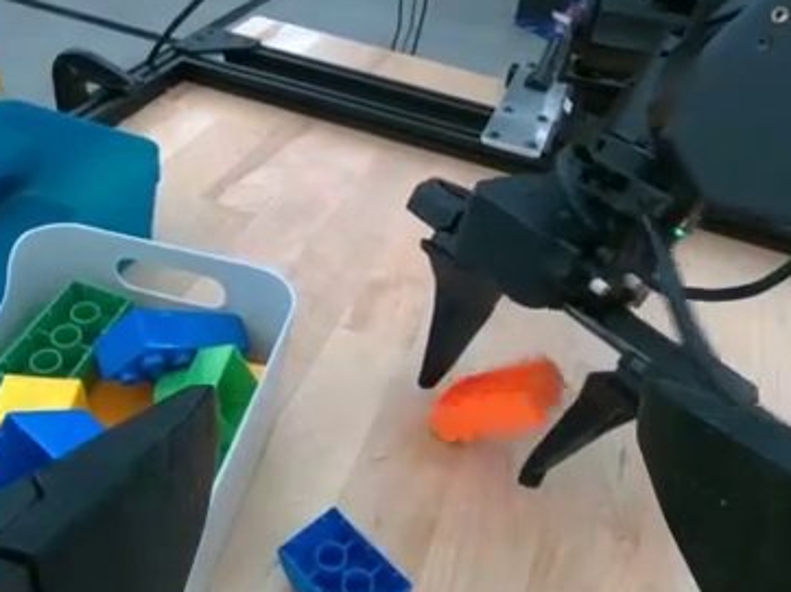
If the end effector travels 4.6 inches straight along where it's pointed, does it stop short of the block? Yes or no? Yes
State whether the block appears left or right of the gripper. right
